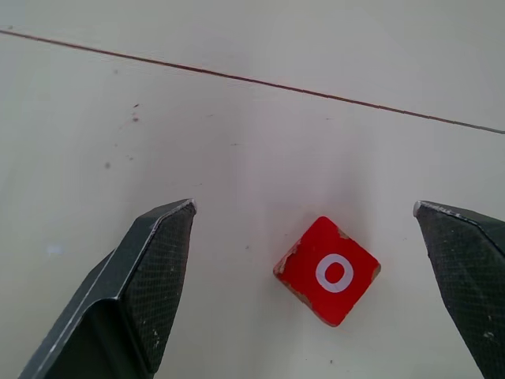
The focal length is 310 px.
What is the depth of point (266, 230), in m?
0.129
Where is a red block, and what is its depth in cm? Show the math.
Pixel: (327, 268)
Endpoints: (297, 243), (358, 298)
Span in pixels = sqrt((358 - 297)**2 + (298 - 243)**2) = 82 px
Physical span ~ 3.1 cm
Distance from the camera = focal length * physical span / span in pixels = 310 * 3.1 / 82 = 11.7 cm
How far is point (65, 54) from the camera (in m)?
0.145
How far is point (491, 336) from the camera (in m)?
0.065
